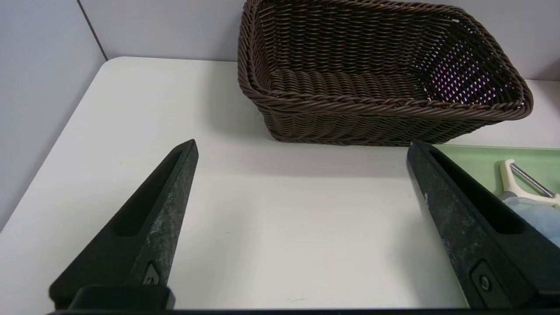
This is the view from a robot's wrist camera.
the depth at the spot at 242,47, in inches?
Maybe 11 in.
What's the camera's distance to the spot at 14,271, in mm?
The camera is 245 mm from the spot at 14,271.
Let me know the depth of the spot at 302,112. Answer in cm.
About 26 cm.
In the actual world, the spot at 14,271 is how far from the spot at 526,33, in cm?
Close to 67 cm.
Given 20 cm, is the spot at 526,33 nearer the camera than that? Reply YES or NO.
NO
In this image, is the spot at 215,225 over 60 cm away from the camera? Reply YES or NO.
NO
